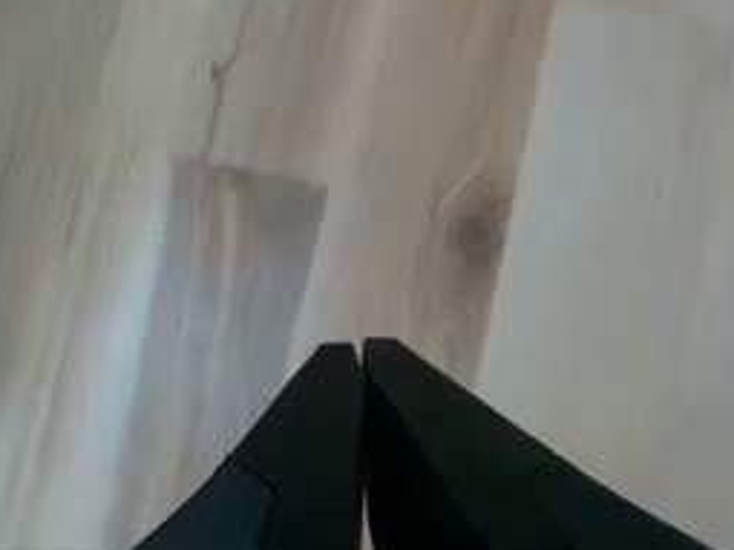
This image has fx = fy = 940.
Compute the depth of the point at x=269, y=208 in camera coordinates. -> 0.230 meters
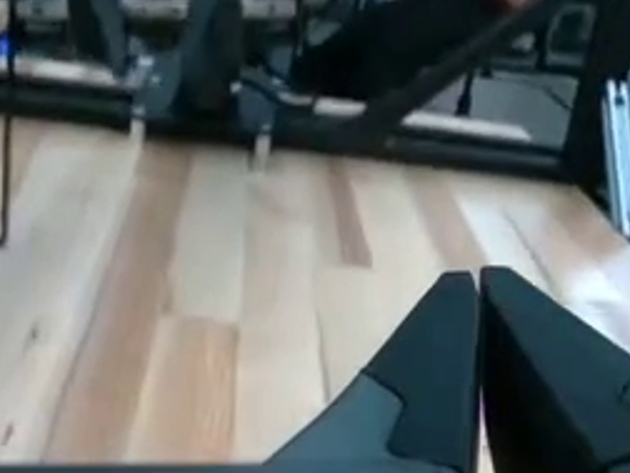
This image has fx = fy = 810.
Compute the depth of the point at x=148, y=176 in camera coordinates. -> 0.630 meters
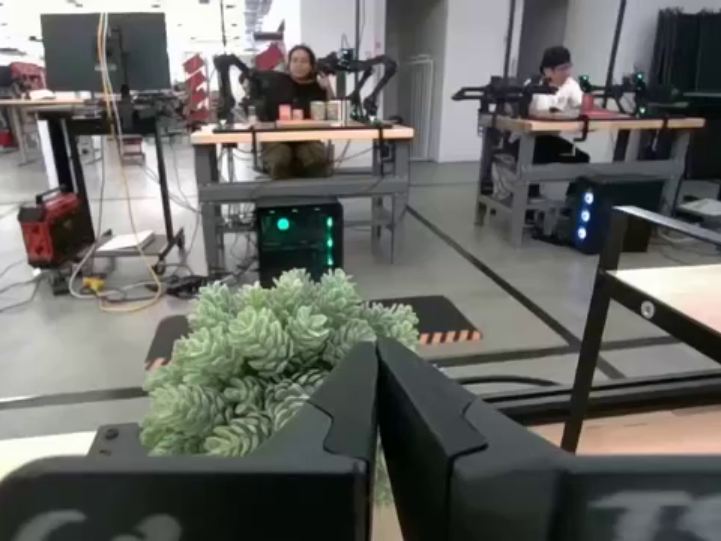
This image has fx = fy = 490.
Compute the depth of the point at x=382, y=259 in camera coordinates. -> 3.082 meters
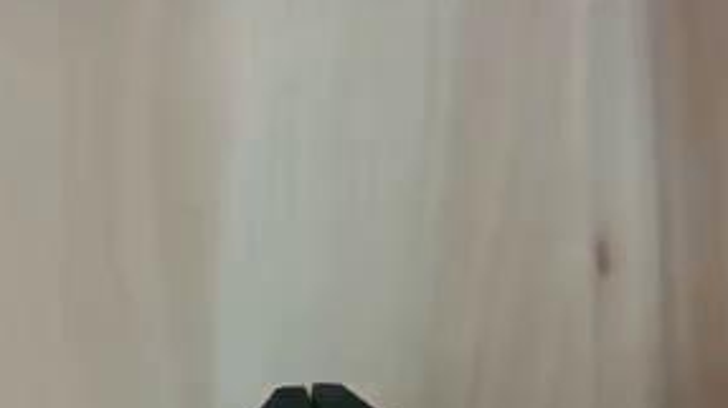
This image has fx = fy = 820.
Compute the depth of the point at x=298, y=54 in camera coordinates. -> 0.217 meters
